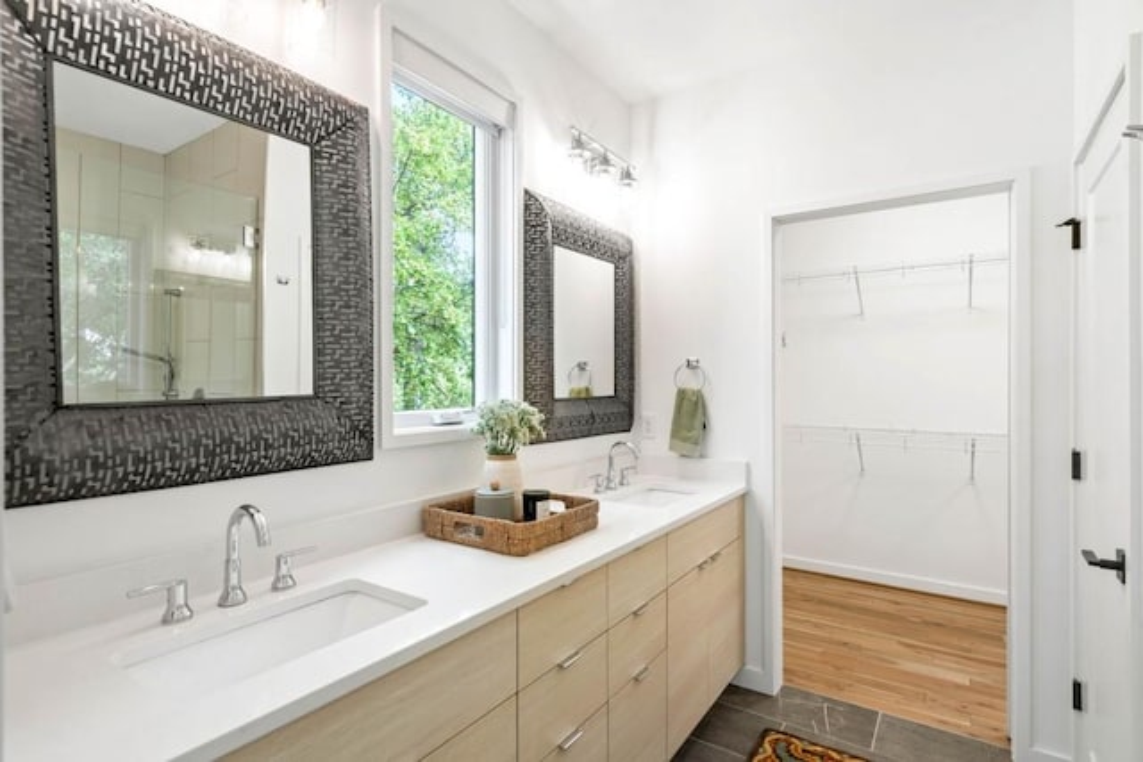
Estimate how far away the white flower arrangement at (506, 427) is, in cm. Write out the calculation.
Endpoints: (473, 430), (545, 430)
True span ≈ 22.5 cm
Span in the image = 545 - 473 = 72 px
Focal length ≈ 630 px
Distance from the camera = focal length · true span / span in the image = 630 · 22.5 / 72 = 196.9 cm
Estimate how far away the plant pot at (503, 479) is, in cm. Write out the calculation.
Endpoints: (515, 453), (516, 520)
True span ≈ 20.6 cm
Span in the image = √((516 - 515)² + (520 - 453)²) = 67 px
Distance from the camera = focal length · true span / span in the image = 630 · 20.6 / 67 = 193.7 cm
